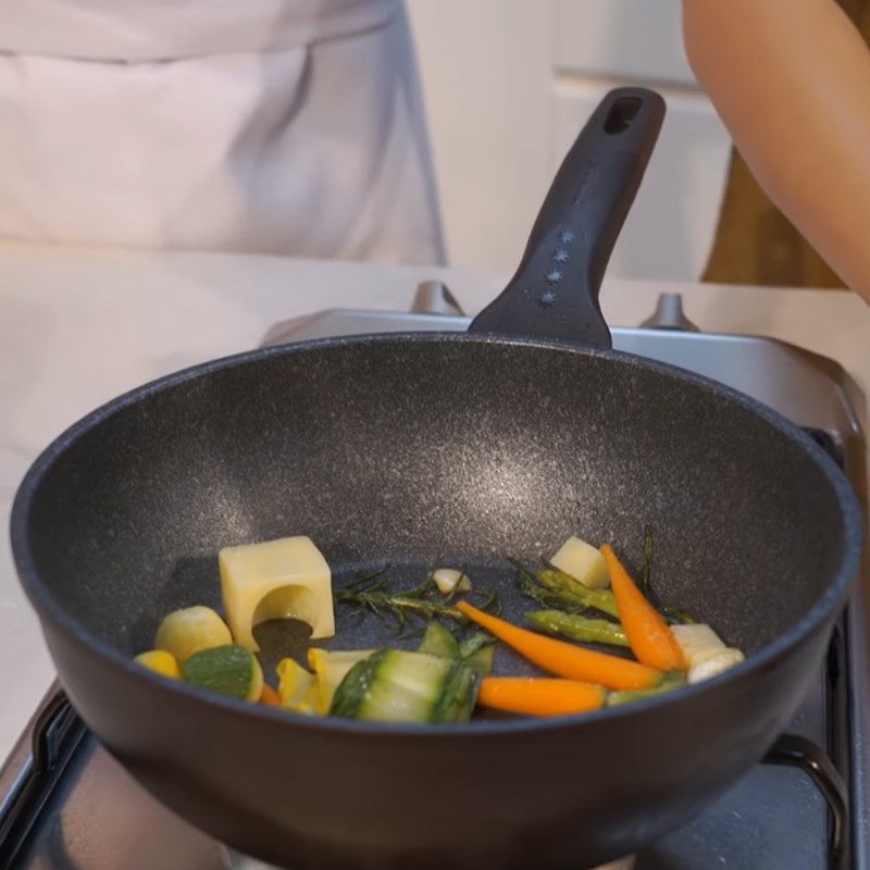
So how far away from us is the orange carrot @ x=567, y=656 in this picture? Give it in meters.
About 0.753 meters.
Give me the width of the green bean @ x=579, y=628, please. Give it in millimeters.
About 9 millimeters.
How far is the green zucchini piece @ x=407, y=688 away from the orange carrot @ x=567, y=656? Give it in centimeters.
About 10.4 centimeters.
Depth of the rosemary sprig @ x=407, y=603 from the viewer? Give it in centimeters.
About 80.0 centimeters.
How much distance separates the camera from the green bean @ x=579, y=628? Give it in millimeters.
About 782 millimeters.
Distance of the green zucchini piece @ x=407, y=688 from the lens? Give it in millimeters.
About 666 millimeters.
